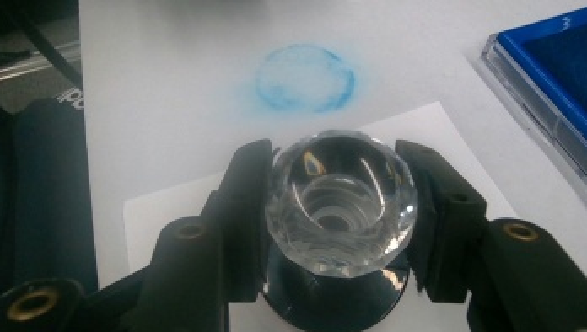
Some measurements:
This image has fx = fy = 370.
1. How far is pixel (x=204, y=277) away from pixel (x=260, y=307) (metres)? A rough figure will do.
Approximately 0.07 m
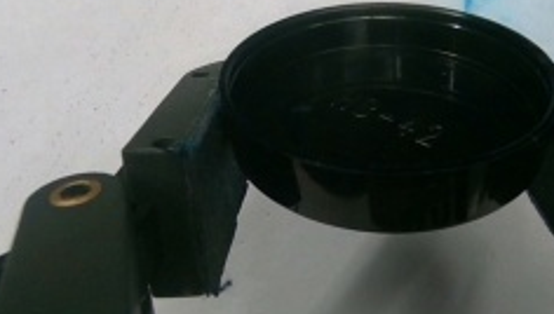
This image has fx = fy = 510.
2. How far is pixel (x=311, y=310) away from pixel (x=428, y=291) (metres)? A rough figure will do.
Approximately 0.03 m
